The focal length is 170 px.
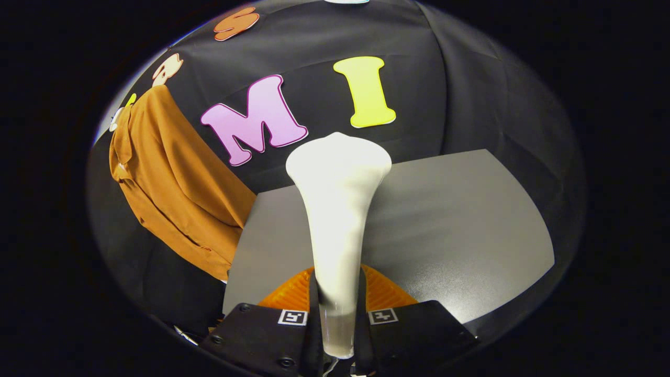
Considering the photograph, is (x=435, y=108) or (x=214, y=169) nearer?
(x=214, y=169)

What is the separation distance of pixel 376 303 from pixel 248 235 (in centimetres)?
27.7

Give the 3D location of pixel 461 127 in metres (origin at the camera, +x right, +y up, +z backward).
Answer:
(0.506, 0.323, -0.516)

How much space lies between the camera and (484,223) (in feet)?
0.526

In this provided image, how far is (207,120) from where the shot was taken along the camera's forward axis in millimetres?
435

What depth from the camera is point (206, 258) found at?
0.325 metres

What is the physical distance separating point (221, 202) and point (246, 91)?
45.3cm

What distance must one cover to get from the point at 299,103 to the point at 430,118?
51.0 centimetres

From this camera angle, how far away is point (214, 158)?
0.234 m

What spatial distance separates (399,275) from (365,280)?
2.99 inches

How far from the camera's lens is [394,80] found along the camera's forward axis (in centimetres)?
44.4

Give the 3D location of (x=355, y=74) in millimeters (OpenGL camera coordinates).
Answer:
(54, 460, -424)

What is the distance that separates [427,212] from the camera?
207 millimetres

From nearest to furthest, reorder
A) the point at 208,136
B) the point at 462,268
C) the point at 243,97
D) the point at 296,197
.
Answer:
the point at 462,268, the point at 296,197, the point at 243,97, the point at 208,136

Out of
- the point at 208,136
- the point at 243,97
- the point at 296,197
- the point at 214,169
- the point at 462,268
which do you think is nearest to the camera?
the point at 462,268

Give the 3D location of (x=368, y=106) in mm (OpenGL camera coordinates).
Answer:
(104, 361, -522)

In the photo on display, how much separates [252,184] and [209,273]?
48.2 cm

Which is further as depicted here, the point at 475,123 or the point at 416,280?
the point at 475,123

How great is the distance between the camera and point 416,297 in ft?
0.450

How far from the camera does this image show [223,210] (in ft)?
0.859

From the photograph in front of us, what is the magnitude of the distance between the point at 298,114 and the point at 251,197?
1.222 feet

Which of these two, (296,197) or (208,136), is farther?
(208,136)

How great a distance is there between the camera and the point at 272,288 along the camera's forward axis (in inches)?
7.43
